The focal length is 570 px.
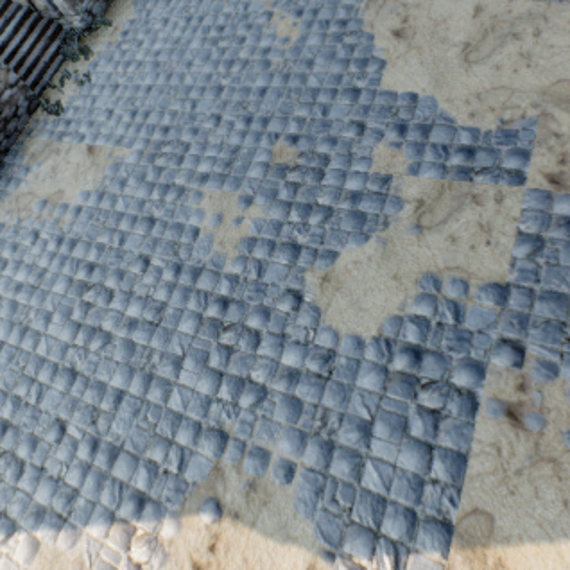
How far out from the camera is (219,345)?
5.94m

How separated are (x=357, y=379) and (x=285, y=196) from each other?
223 centimetres

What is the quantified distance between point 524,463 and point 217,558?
2.53 metres

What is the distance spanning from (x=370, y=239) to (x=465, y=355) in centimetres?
144

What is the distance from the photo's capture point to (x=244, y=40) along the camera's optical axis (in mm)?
7952

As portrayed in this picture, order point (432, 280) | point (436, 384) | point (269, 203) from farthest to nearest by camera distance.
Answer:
point (269, 203) > point (432, 280) > point (436, 384)

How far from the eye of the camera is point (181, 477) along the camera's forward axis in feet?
18.0

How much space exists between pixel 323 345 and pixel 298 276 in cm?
78

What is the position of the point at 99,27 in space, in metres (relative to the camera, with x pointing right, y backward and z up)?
(-3.34, -9.46, 4.63)

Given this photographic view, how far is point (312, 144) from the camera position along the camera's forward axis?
6676mm

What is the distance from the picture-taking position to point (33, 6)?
9293mm

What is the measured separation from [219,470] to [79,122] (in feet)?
18.9

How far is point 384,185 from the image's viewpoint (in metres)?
6.11

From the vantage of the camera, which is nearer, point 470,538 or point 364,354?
point 470,538

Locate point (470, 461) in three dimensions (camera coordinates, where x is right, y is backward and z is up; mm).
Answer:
(1378, -4810, -1289)

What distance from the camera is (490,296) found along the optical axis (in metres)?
5.28

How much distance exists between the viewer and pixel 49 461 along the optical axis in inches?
236

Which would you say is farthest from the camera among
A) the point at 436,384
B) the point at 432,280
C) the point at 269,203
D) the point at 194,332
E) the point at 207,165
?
the point at 207,165

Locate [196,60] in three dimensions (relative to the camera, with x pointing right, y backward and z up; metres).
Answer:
(-1.34, -8.13, 3.40)

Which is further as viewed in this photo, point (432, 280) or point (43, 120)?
point (43, 120)

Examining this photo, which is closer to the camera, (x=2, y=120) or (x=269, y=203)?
(x=269, y=203)

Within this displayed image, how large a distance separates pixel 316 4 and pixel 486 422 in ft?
19.4

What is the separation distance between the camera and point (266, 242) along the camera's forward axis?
6286 mm
